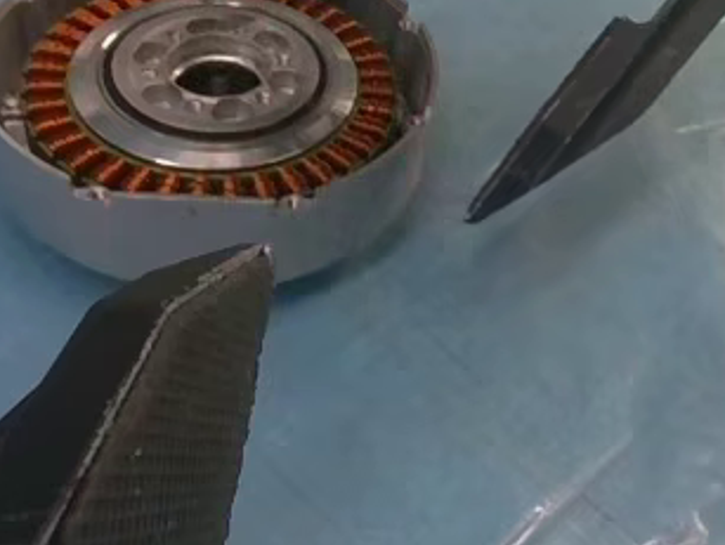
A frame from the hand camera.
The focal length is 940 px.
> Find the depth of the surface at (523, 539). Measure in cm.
18.0 centimeters.
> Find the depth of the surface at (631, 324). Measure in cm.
21.5 centimeters.
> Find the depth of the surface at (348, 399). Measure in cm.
19.7 centimeters.
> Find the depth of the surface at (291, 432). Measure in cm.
19.1 centimeters.
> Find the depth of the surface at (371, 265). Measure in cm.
22.0 centimeters.
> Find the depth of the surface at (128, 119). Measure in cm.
19.1 centimeters.
